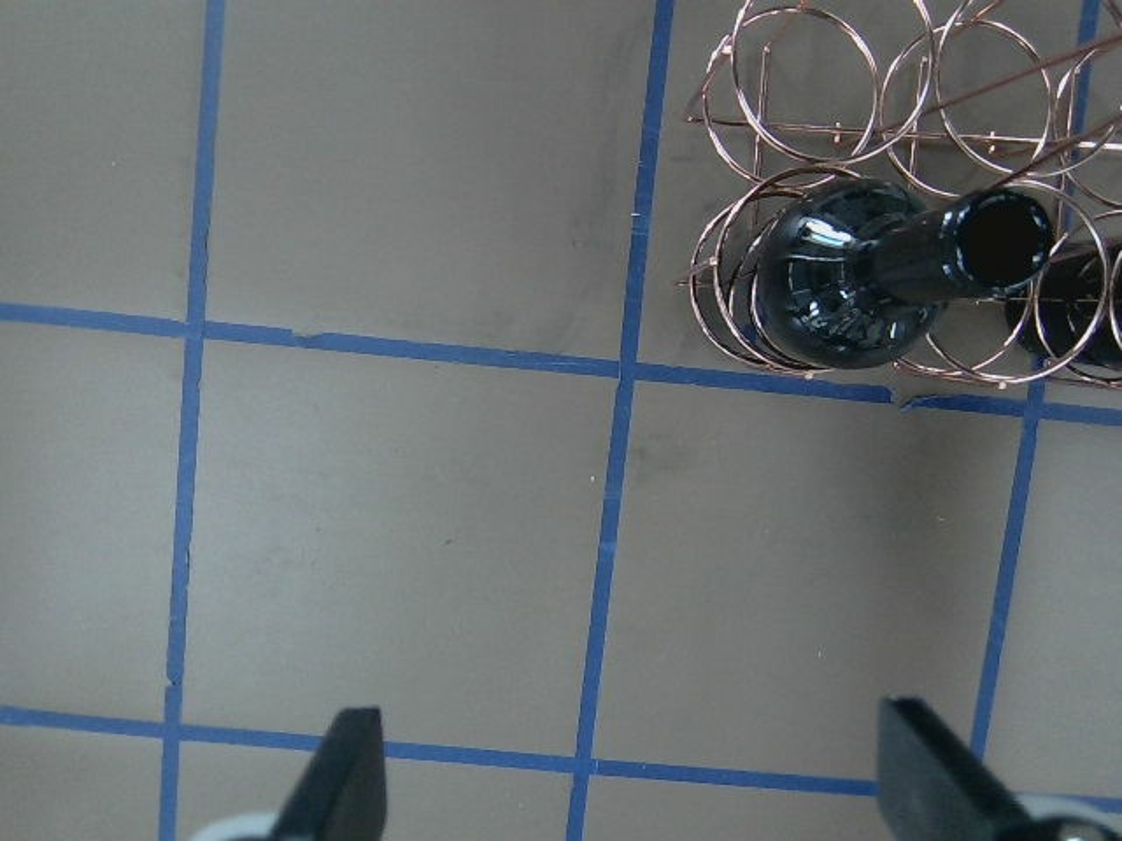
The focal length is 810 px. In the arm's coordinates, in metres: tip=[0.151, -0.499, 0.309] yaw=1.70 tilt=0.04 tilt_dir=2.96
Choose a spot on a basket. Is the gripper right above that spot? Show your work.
Basket: pixel (789, 69)
Spot straight below the gripper: (580, 494)
Error right in the image ≈ 0.119 m
Error up in the image ≈ 0.236 m
Image right, in the arm's axes = (cos(yaw), sin(yaw)) = (cos(1.70), sin(1.70)) = (-0.129, 0.992)
Image up, in the arm's axes = (-sin(yaw), cos(yaw)) = (-0.992, -0.129)
Move = error right × image right + error up × image up = 0.119 × (-0.129, 0.992) + 0.236 × (-0.992, -0.129) = (-0.249, 0.088) m
Goal = tip + move = (0.151, -0.499) + (-0.249, 0.088) = (-0.098, -0.411) m
Distance to move = √((-0.249)² + 0.088²) = 0.264 m
Lined up (within 0.02 m)? 0.264 ≥ 0.02, so no
